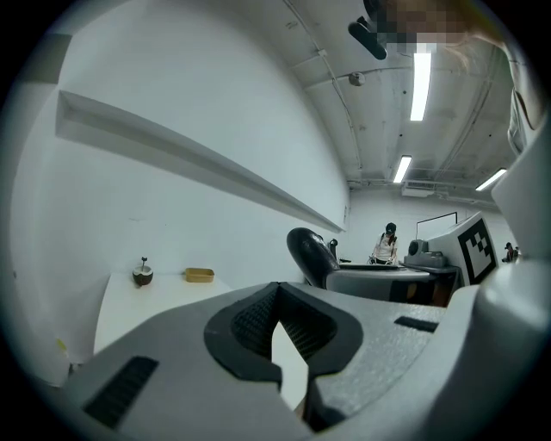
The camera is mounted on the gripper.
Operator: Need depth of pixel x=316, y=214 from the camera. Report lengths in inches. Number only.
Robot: 74.8
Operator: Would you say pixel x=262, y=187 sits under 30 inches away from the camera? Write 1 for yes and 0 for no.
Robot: 0
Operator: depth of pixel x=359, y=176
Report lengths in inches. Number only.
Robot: 129.7
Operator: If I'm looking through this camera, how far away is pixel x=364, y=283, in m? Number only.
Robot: 0.096
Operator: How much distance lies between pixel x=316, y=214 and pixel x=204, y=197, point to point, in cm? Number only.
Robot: 155.7
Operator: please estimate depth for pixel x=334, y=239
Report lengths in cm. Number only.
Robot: 295.1
